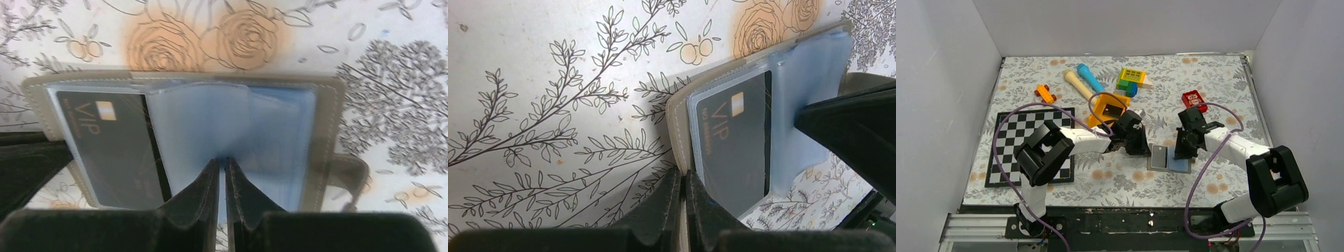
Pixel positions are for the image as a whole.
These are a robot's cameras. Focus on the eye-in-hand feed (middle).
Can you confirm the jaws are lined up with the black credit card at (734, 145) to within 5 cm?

Yes.

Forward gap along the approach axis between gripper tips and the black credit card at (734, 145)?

2.0 cm.

